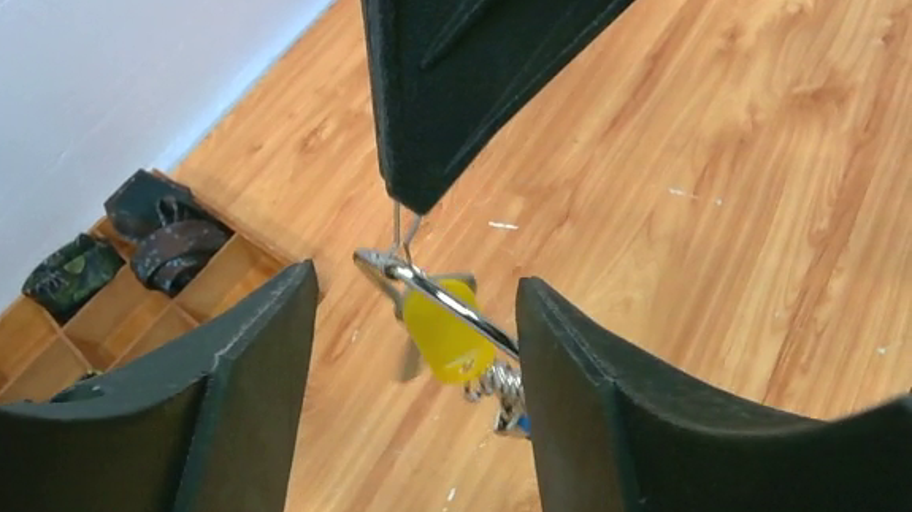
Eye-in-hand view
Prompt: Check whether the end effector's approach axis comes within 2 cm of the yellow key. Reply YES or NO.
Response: NO

